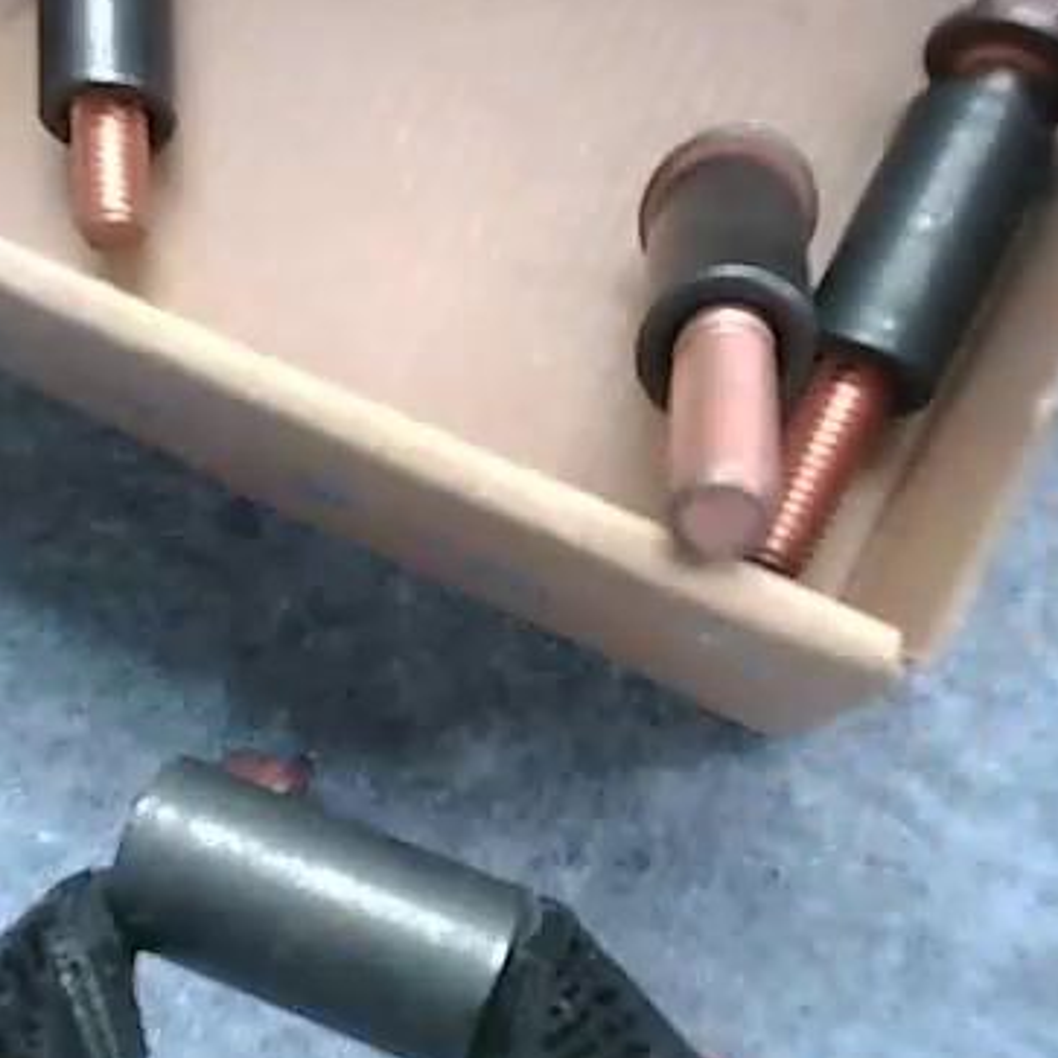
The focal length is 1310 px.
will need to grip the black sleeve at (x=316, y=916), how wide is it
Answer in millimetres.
For the black sleeve at (x=316, y=916), the width is 17 millimetres.
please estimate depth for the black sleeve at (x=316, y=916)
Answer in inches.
Looking through the camera, the black sleeve at (x=316, y=916) is about 4.4 inches away.
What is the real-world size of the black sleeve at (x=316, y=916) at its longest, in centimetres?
Measured end to end, the black sleeve at (x=316, y=916) is approximately 3.5 centimetres.
